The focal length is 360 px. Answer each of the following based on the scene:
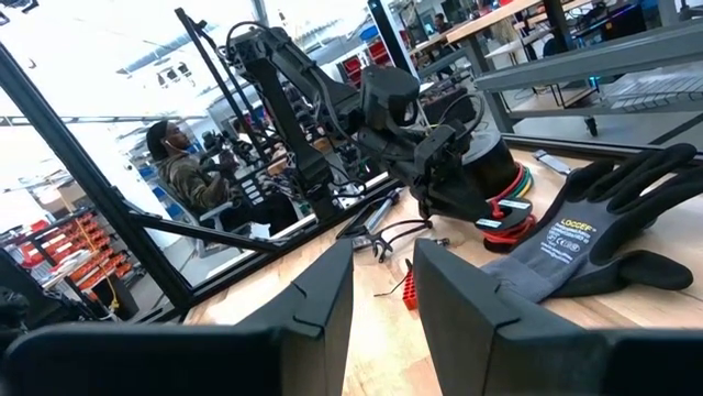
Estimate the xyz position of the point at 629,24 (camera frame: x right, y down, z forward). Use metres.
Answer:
(1.805, -1.096, 2.278)

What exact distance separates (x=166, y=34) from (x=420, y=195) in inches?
210.19

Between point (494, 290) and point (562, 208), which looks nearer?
point (494, 290)

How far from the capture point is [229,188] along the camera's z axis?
249.2 cm

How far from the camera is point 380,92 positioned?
0.44 meters

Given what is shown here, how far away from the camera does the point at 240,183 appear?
2434 mm

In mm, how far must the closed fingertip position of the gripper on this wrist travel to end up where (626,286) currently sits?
284

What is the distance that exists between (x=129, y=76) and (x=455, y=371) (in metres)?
5.68

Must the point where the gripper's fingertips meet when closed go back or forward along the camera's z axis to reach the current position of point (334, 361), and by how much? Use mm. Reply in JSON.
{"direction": "back", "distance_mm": 46}

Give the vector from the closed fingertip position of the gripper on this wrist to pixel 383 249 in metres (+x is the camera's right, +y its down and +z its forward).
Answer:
(0.041, 0.063, 0.433)

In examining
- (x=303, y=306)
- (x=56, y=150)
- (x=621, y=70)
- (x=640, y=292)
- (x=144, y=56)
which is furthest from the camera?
(x=144, y=56)

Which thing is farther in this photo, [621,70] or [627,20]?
[627,20]

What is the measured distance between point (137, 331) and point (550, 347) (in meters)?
0.05

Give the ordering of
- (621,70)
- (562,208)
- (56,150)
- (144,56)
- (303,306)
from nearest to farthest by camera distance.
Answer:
(303,306), (562,208), (56,150), (621,70), (144,56)

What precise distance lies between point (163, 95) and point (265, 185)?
11.267ft

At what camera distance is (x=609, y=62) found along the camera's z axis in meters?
1.28

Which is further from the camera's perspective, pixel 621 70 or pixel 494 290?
pixel 621 70

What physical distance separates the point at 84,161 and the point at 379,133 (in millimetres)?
572

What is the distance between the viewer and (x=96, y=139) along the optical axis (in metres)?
4.60

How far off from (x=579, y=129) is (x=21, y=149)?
18.563ft

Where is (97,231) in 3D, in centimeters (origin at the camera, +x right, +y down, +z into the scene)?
(-283.3, 40.7, 396.8)

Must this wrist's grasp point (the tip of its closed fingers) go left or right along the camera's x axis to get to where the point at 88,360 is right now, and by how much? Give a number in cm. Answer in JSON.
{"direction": "left", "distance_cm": 3.6}

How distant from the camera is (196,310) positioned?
731mm

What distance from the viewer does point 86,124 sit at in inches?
178.03

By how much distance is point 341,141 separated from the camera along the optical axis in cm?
53.5

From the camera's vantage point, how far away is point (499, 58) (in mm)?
2081

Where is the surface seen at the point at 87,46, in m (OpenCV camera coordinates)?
(-3.220, -1.819, 4.335)
